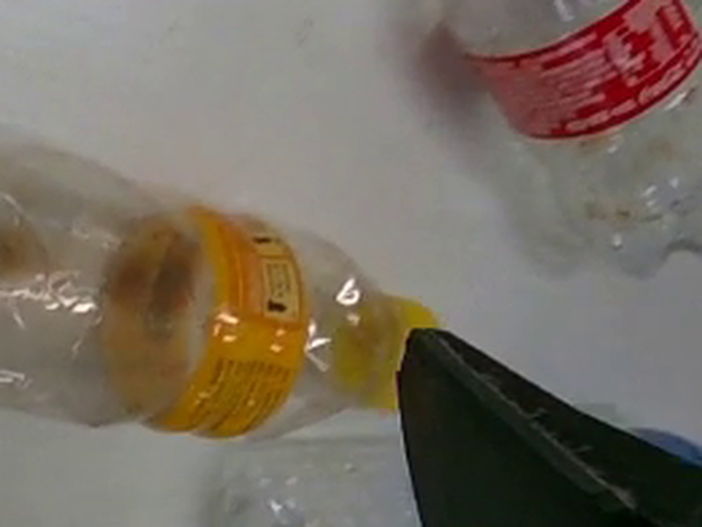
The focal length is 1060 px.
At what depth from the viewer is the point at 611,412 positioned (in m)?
0.406

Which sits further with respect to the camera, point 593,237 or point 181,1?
point 593,237

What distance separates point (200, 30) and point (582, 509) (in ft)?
0.670

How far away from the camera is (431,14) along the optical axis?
1.020 feet

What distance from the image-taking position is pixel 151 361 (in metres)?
0.240

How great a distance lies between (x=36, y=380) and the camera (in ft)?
0.722

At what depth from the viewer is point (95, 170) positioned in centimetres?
25.4

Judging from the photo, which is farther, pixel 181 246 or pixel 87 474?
pixel 87 474

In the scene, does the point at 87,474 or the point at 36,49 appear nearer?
the point at 36,49

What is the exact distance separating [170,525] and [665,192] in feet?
0.559

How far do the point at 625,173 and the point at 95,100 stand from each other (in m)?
0.146

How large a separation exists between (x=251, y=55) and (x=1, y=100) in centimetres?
7.0

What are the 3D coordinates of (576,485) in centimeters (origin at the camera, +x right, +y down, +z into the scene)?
(1.9, 1.9, 9.5)

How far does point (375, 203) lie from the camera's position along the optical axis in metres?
0.320

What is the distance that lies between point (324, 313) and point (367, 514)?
0.117 meters

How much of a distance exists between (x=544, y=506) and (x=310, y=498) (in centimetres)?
24.5

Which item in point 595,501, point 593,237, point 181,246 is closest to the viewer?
point 595,501

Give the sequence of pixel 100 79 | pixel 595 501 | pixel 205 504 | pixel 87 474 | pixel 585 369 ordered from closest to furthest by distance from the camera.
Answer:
pixel 595 501, pixel 100 79, pixel 87 474, pixel 205 504, pixel 585 369

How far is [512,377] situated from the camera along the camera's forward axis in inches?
5.04

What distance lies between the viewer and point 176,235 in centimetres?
23.9

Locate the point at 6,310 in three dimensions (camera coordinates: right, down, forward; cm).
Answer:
(-7.1, 1.0, 21.2)

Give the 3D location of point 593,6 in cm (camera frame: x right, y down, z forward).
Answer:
(5.8, -6.3, 27.2)

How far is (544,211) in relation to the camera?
1.175ft
